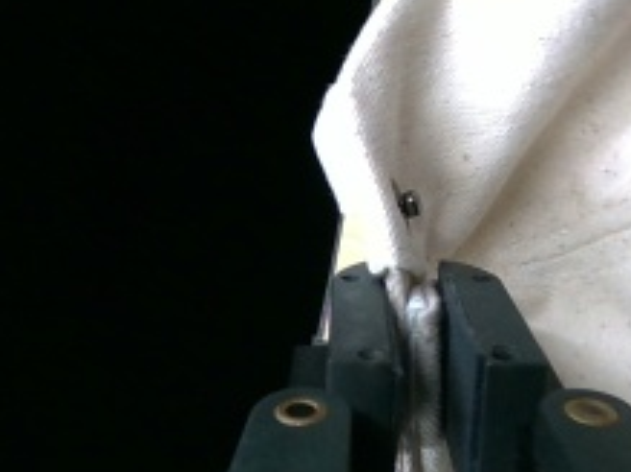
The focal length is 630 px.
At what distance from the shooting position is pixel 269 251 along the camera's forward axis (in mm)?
1260

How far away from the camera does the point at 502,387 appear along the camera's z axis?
0.076 meters

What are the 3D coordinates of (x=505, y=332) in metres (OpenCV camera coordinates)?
(0.026, 0.013, 0.082)

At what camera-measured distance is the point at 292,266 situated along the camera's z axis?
128.4 centimetres

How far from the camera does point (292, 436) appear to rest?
6.8cm

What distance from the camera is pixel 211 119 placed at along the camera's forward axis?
1160mm

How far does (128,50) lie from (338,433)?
3.657 feet

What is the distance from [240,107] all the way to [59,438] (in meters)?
0.713

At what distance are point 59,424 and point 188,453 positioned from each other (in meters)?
0.271

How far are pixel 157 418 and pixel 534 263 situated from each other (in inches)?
47.92

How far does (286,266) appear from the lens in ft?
4.201

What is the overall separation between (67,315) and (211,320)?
0.864 ft

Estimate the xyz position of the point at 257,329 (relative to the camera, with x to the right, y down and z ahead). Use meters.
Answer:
(-0.117, 0.195, 1.295)

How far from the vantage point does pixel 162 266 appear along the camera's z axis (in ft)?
3.895

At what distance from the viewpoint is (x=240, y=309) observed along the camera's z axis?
126.9 centimetres

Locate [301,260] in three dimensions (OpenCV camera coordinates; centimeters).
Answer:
(-2.7, 5.2, 128.8)

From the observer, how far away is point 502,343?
79 mm

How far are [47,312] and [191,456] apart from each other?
17.21 inches
